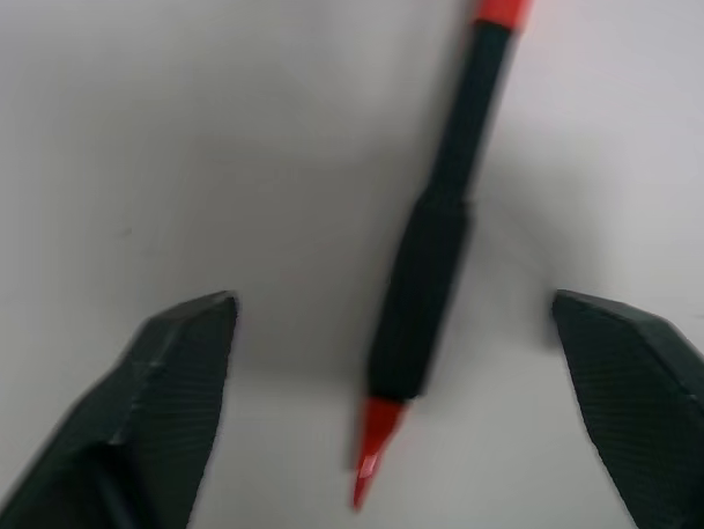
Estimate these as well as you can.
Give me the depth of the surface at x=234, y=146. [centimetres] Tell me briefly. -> Its depth is about 9.9 centimeters.
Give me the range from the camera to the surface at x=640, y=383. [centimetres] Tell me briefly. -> I'd estimate 6.9 centimeters.
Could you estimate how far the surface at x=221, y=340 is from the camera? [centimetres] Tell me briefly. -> Looks like 8.7 centimeters.
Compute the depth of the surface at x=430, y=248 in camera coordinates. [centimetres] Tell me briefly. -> It's about 10.0 centimeters away.
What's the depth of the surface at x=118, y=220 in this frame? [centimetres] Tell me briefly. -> Around 10.3 centimeters.
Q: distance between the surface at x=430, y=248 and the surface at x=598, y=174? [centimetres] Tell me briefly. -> It's about 4.0 centimeters.
